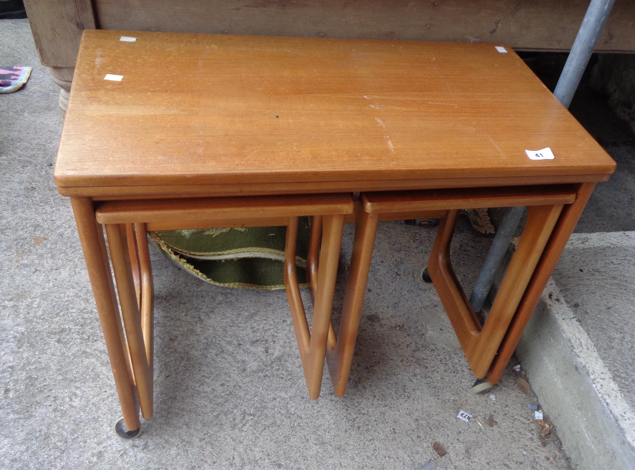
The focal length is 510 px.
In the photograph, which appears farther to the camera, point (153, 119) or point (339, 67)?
point (339, 67)

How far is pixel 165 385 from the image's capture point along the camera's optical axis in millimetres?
1404

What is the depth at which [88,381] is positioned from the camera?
139 centimetres

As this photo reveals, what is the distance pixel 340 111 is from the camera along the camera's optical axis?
3.34 ft

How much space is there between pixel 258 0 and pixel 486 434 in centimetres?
134

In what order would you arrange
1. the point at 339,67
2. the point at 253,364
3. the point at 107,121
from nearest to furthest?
the point at 107,121, the point at 339,67, the point at 253,364

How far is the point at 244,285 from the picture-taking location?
5.55 ft

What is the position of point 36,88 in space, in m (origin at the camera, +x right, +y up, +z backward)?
(-1.51, 0.79, -2.72)

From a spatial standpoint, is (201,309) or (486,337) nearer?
(486,337)

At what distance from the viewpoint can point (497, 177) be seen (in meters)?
0.94

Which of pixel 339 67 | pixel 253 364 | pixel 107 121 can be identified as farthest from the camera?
pixel 253 364

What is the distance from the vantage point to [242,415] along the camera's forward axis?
1.35 m

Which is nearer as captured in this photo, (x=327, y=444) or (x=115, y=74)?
(x=115, y=74)

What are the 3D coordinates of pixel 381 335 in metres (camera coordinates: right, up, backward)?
(0.20, -0.32, -1.61)

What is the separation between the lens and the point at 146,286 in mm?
1542

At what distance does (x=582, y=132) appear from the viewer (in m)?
1.05

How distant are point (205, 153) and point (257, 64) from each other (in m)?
0.41

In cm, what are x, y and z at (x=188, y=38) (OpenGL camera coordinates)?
(-32, 49, -126)

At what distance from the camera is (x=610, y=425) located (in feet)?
3.92

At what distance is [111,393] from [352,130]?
0.97 meters

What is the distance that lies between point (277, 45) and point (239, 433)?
99 centimetres

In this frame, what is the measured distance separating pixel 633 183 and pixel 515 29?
1207 millimetres

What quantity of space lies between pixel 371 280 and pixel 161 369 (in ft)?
2.51
